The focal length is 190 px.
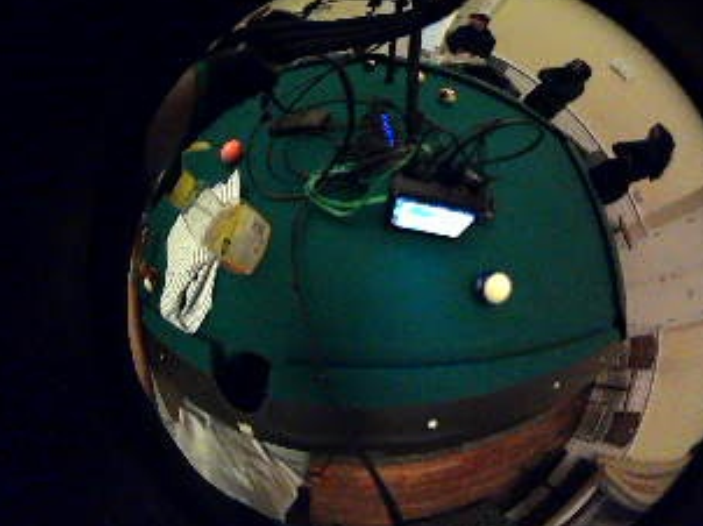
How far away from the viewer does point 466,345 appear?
0.222 m

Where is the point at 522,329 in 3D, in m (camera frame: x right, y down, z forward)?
(0.271, 0.115, 0.210)

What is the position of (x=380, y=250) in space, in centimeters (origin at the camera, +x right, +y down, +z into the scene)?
(4.2, -1.9, 27.6)

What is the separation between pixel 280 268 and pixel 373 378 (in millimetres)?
199

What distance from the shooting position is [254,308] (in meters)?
0.276

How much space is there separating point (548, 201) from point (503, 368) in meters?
0.417

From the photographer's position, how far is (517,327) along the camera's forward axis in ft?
0.699

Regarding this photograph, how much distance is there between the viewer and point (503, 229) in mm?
262

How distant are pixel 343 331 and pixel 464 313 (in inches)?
6.92

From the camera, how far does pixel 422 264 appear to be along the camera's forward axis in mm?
262

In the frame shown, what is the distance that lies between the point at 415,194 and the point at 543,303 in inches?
12.29

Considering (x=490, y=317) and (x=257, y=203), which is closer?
(x=490, y=317)

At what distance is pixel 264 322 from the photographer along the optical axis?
0.269 metres

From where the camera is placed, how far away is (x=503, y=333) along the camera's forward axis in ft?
0.706

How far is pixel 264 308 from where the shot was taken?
0.899 feet

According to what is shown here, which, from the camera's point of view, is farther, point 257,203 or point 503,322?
point 257,203

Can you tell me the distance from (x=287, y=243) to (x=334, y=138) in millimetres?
234

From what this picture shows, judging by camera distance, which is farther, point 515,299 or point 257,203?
point 257,203

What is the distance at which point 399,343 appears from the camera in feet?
0.782

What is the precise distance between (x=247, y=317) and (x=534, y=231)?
0.545 metres

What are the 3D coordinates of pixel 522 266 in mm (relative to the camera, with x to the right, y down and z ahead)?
(294, 6, 238)
